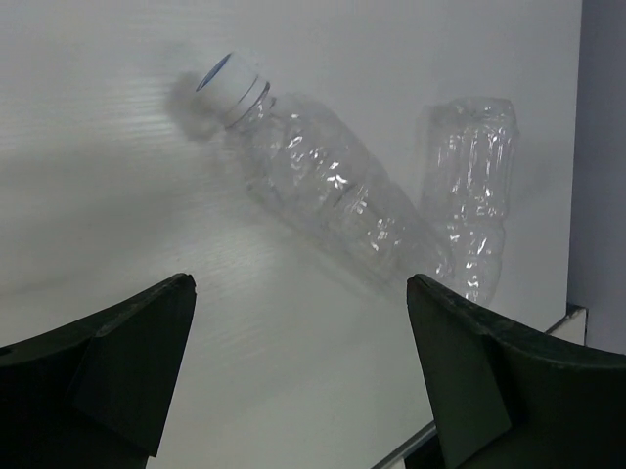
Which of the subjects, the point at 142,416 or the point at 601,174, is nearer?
the point at 142,416

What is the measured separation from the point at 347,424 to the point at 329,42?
0.967 ft

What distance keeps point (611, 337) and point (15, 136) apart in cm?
70.2

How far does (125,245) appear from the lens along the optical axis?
0.200m

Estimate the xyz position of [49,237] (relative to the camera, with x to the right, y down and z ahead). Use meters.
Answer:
(-0.126, -0.001, 0.180)

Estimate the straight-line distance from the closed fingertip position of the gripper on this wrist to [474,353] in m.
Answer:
0.075

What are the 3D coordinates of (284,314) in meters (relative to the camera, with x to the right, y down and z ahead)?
(-0.022, 0.051, 0.265)

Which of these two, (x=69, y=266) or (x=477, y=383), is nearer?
(x=477, y=383)

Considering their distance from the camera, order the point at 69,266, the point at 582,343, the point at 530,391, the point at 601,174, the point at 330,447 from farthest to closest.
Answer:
the point at 582,343, the point at 601,174, the point at 330,447, the point at 69,266, the point at 530,391

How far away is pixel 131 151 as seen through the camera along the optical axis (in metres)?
0.194

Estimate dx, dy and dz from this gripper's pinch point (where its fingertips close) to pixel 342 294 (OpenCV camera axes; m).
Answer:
(0.027, 0.025, 0.143)

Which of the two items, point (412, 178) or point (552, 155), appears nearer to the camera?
point (412, 178)

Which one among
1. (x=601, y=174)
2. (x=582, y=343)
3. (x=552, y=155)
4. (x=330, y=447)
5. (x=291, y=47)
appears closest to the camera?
(x=291, y=47)

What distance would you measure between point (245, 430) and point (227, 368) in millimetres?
51

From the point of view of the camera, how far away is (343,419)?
0.316 m

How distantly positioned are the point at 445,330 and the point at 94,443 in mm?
91

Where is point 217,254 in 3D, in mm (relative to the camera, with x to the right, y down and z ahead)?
(-59, 9, 230)

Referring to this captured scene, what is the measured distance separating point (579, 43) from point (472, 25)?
10.19 inches

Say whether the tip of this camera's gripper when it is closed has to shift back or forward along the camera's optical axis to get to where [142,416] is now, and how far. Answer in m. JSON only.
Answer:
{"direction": "back", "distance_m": 0.043}

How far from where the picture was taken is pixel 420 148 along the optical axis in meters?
0.317

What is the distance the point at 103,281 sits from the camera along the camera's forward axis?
19.6cm

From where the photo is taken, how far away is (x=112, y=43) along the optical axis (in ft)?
0.598

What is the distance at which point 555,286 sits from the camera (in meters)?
0.513

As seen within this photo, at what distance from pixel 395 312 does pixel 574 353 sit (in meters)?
0.263

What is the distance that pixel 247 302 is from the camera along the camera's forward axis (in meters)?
0.247

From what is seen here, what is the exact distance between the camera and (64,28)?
171mm

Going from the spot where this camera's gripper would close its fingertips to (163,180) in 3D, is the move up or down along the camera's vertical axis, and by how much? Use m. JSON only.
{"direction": "up", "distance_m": 0.048}
